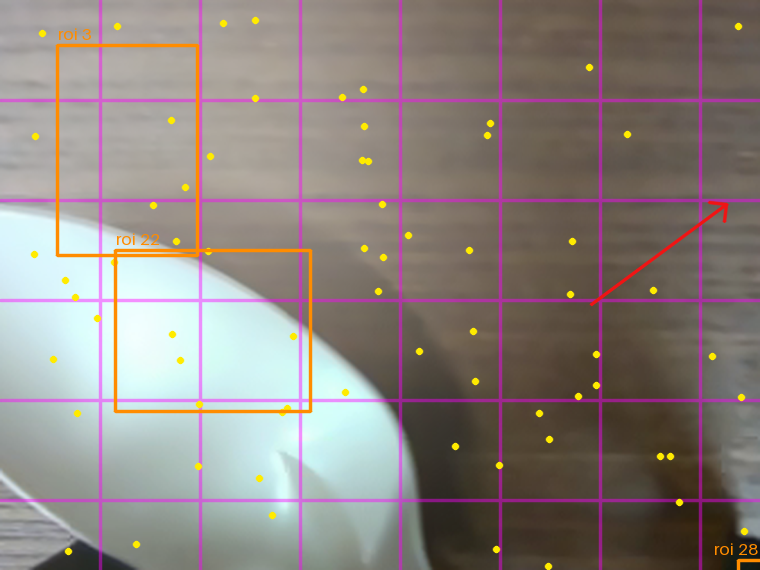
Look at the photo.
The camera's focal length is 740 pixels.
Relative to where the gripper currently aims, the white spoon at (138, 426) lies 3.3 centimeters left and 2.3 centimeters up.
